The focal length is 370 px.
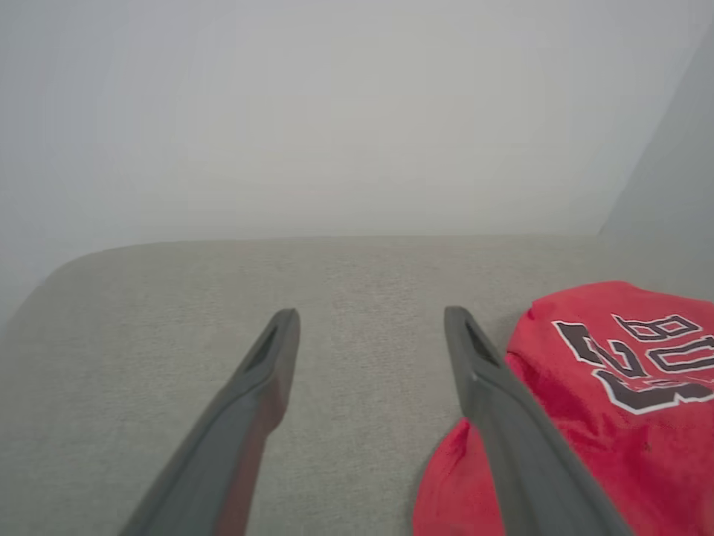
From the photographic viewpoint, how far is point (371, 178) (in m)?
0.610

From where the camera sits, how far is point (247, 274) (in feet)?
1.373

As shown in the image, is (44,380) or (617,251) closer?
(44,380)

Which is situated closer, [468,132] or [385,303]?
[385,303]

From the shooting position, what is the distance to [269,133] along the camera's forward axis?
53.4cm

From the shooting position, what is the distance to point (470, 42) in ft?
1.669

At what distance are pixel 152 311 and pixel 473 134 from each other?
534 millimetres

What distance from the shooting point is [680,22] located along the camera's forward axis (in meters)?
0.536

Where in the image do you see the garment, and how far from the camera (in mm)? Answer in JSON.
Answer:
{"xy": [642, 437], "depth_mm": 203}

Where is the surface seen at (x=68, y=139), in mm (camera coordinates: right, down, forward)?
(-388, -173, 490)

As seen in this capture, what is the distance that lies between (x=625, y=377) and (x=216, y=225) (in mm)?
579

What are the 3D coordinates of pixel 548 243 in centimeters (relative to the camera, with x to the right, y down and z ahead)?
(26.9, -3.5, 49.4)

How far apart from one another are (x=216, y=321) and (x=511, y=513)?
337 mm

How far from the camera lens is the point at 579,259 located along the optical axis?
0.460 m

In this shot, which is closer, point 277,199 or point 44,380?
point 44,380

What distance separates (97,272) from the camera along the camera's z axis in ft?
1.414

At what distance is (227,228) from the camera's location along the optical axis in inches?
24.27

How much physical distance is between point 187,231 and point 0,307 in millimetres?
399
